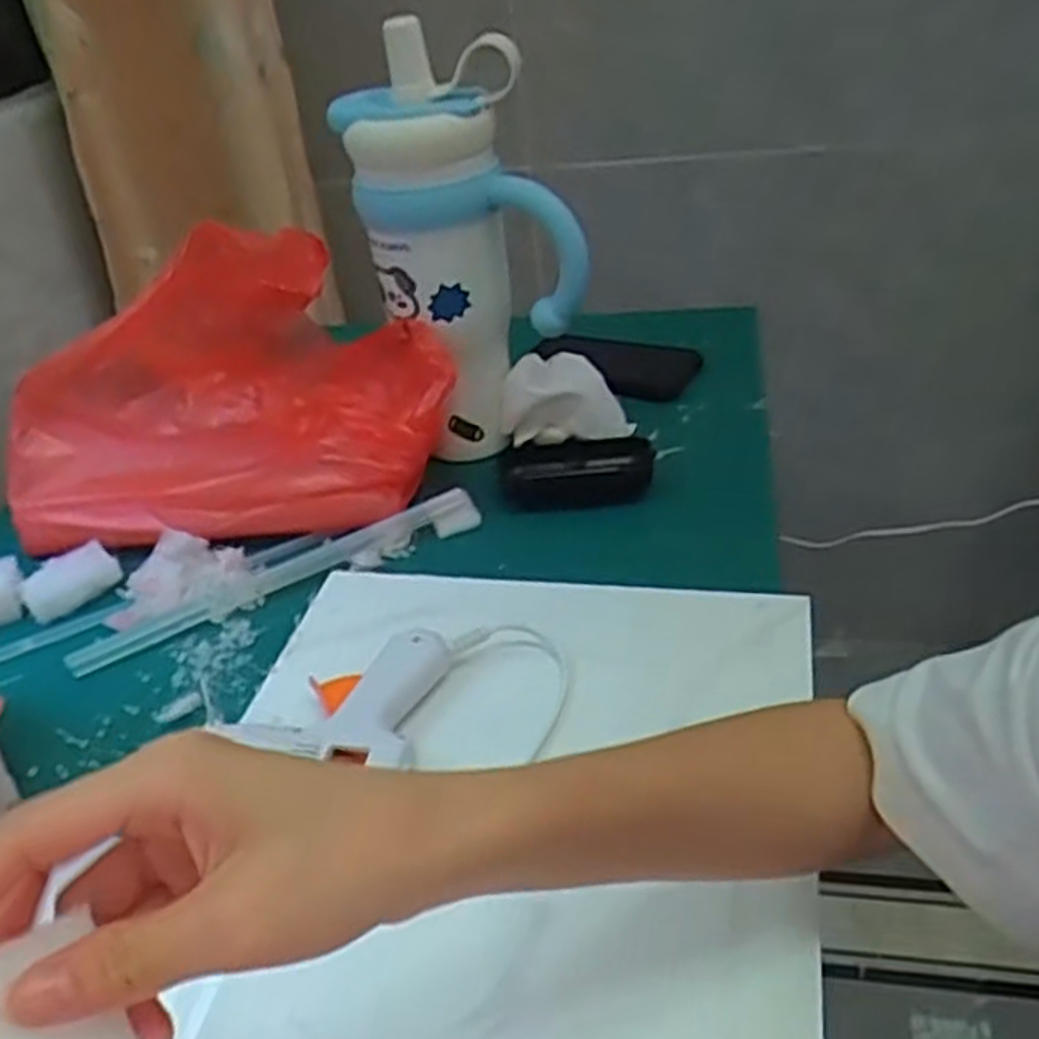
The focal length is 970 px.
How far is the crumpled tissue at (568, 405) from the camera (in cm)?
74.7
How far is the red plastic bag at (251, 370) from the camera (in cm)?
66.8
